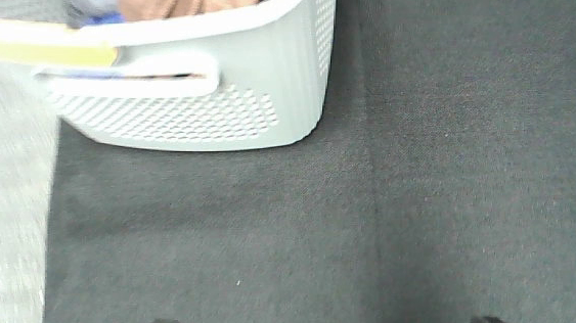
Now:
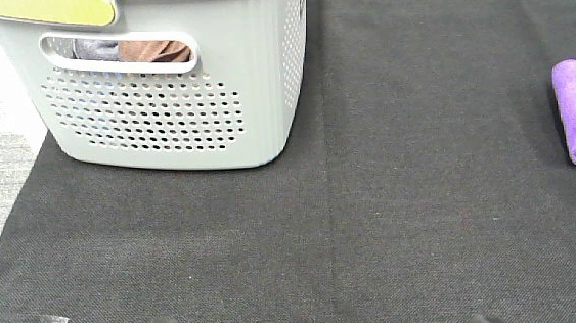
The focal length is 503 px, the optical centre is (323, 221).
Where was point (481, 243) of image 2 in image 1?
[537, 234]
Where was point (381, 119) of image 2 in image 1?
[429, 63]
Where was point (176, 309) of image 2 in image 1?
[228, 318]
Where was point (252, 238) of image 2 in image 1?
[294, 234]
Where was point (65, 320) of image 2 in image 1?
out of view
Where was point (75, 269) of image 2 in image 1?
[126, 275]
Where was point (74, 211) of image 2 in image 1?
[111, 205]
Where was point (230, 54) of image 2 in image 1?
[256, 68]
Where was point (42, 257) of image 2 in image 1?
[92, 261]
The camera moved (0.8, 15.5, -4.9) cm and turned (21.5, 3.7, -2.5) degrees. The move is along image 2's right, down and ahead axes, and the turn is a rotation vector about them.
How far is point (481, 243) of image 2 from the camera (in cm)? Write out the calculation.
Same point in image 1: (537, 234)
Lens distortion: small
Without the rotation = (537, 234) rotated by (-21.5, -3.7, 2.5) degrees = (511, 441)
Disparity in y = 441 - 243 = 198 px
Pixels from centre = 441 - 221 = 220 px
Depth = (focal length * move down - pixels from centre * move ahead) / disparity = (503 * 15.5 - 220 * (-4.9)) / 198 = (7796.5 - (-1078)) / 198 = 8874.5 / 198 = 44.8 cm
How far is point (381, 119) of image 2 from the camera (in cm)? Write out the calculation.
Same point in image 1: (429, 63)
Lens distortion: small
Without the rotation = (429, 63) rotated by (-21.5, -3.7, 2.5) degrees = (394, 261)
Disparity in y = 261 - 119 = 142 px
Pixels from centre = 261 - 221 = 40 px
Depth = (focal length * move down - pixels from centre * move ahead) / disparity = (503 * 15.5 - 40 * (-4.9)) / 142 = (7796.5 - (-196)) / 142 = 7992.5 / 142 = 56.3 cm
